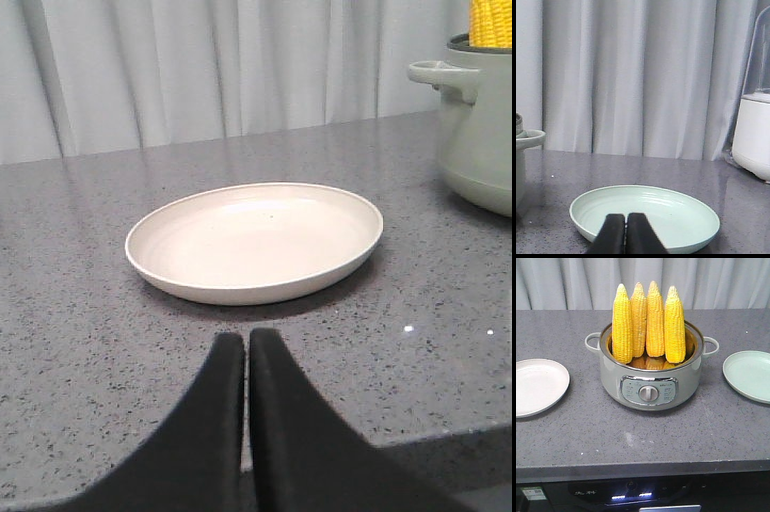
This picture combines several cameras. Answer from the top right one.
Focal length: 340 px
**Question:** How far to the side of the end effector does the green plate at x=676, y=220 lie?
**Answer:** right: 7.3 centimetres

**Question:** Would a 20 centimetres advance of the TCP along its approach vector fall short of the green plate at x=676, y=220? Return a boolean.
**Answer:** true

